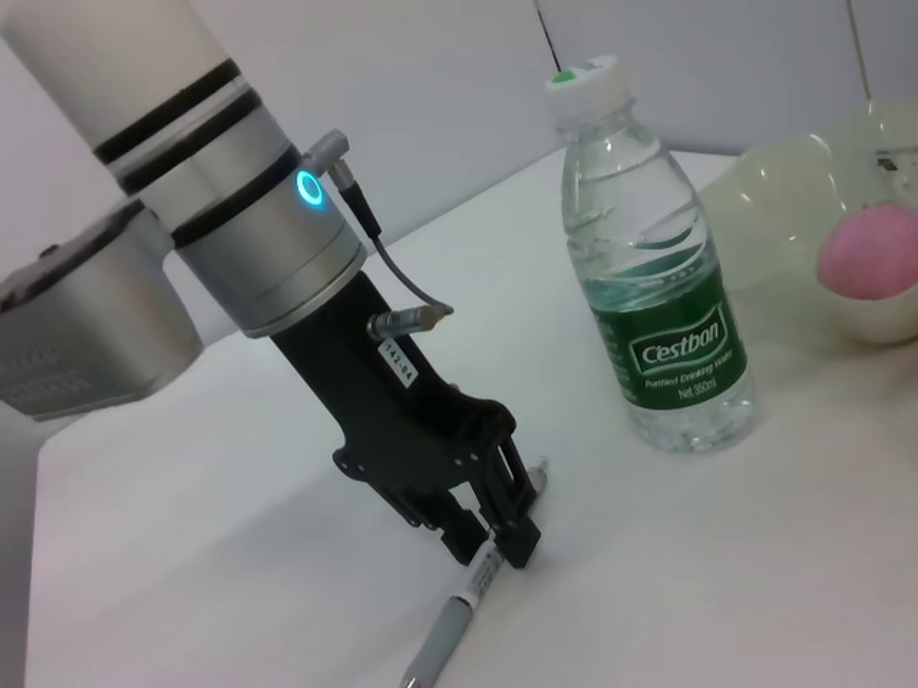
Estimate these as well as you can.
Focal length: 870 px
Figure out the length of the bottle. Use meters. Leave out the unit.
0.18
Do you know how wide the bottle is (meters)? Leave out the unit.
0.06
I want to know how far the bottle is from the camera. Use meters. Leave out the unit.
0.35
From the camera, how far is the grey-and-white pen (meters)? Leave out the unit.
0.36
